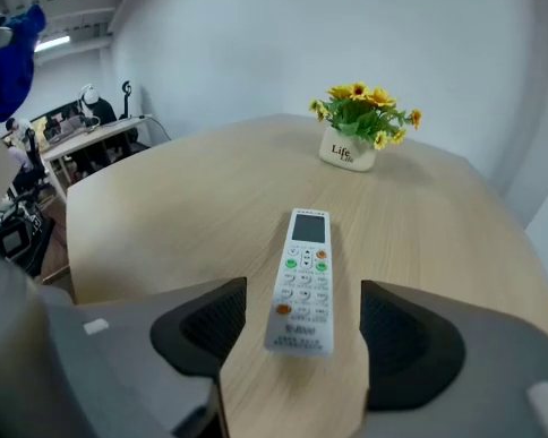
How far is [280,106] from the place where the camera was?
0.84 meters

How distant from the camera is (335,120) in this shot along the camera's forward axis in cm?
27.6

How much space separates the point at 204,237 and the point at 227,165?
186 millimetres

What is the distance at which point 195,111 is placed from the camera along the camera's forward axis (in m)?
1.25

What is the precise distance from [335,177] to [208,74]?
1.30m

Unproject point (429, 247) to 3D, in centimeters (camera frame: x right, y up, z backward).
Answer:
(18.8, -4.1, -15.7)

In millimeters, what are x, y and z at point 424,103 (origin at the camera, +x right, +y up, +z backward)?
(608, 477, -438)

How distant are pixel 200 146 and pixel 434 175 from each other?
0.61 meters

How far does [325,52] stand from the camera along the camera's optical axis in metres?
0.54

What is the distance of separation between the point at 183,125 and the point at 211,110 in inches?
19.05

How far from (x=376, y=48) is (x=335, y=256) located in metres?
0.86

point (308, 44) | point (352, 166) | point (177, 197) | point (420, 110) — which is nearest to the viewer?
point (177, 197)

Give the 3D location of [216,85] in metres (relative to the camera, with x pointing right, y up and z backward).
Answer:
(-0.439, 0.906, -0.983)

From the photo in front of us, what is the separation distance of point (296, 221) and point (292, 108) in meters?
0.87

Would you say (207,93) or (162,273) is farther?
(207,93)

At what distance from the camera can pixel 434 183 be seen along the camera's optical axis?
269mm

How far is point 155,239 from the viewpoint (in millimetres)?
190

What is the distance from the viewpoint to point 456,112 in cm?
36.6

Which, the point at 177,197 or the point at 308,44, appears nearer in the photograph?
the point at 177,197

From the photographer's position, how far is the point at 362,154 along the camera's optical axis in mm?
285

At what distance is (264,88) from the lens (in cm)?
82.1

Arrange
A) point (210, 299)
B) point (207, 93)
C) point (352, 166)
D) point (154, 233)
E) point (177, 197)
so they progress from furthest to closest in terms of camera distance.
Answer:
point (207, 93) → point (352, 166) → point (177, 197) → point (154, 233) → point (210, 299)

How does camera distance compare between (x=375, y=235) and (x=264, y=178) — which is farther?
(x=264, y=178)
